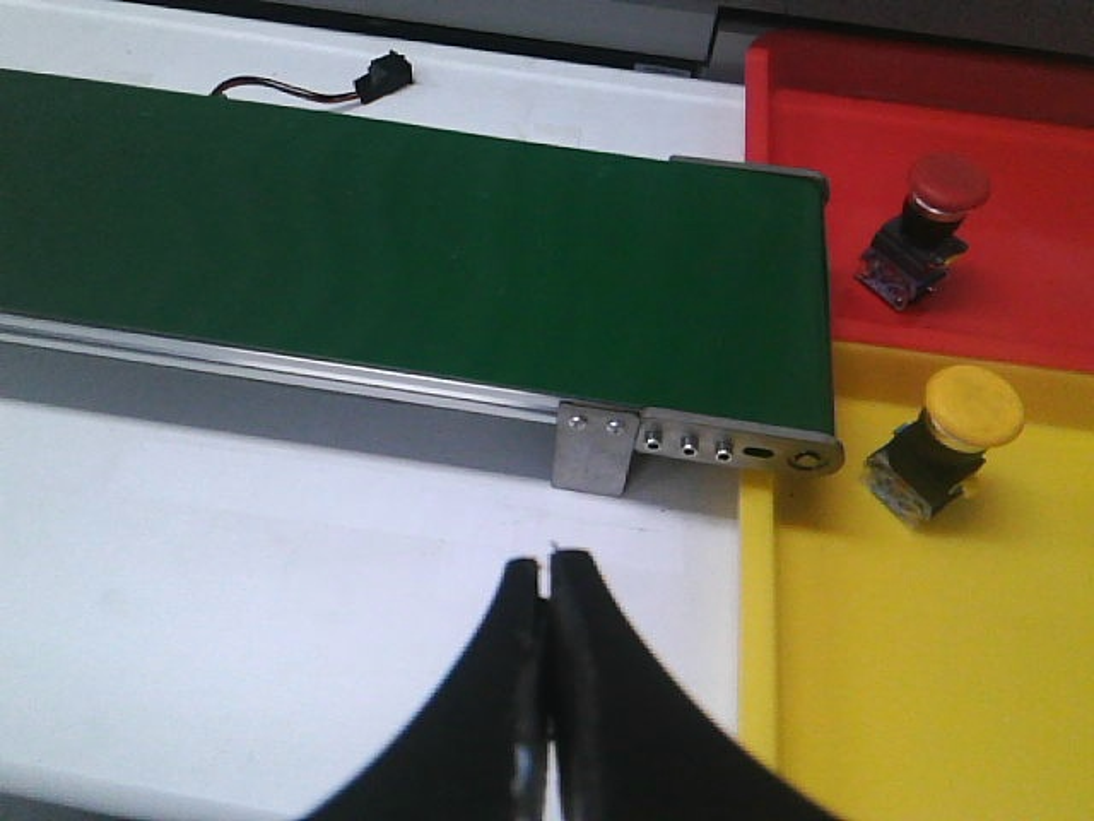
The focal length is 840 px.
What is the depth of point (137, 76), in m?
0.55
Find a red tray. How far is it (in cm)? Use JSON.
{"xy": [841, 106], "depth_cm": 55.5}
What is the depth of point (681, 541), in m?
0.38
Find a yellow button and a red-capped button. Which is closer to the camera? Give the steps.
Yellow button: pixel (975, 409), depth: about 33.0 cm
Red-capped button: pixel (947, 183), depth: about 40.1 cm
Comparison: 33.0 < 40.1
Closer to the camera: yellow button
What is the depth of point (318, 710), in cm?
33.2
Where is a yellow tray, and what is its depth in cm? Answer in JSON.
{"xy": [917, 662], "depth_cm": 34.7}
